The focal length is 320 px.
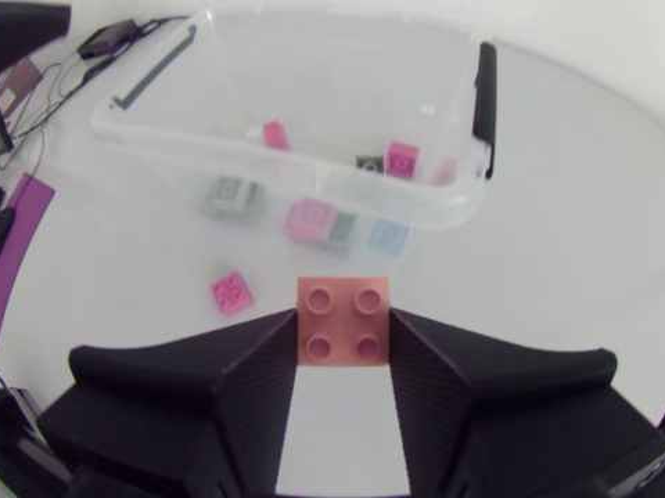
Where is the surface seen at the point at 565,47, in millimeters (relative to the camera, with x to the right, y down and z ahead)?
(440, -379, 380)

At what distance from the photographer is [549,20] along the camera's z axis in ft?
1.150

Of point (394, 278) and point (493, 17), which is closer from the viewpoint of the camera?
point (394, 278)

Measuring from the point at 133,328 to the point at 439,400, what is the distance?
1.149 feet

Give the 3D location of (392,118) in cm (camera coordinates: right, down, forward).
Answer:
(6.1, -13.5, 30.1)

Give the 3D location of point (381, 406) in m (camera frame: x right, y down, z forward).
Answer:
(0.041, 0.138, 0.249)

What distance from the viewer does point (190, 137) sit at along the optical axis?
0.496 feet

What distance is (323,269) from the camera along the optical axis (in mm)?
304

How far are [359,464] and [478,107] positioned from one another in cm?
28.3

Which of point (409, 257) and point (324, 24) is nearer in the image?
point (324, 24)

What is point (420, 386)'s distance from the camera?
0.217 feet

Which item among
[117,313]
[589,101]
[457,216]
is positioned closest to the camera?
[457,216]

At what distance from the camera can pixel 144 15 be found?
0.627m

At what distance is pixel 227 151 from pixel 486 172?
0.129 meters

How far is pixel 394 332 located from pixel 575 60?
2.181 feet

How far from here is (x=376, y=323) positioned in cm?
9.9

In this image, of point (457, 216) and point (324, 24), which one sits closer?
point (457, 216)

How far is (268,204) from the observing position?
33.9cm

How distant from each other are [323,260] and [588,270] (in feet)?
0.979

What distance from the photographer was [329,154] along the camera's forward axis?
0.355m

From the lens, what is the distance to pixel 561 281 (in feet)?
0.886

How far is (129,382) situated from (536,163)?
43.0 cm

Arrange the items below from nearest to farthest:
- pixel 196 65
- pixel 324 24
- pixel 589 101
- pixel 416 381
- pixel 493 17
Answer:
pixel 416 381 < pixel 324 24 < pixel 196 65 < pixel 589 101 < pixel 493 17
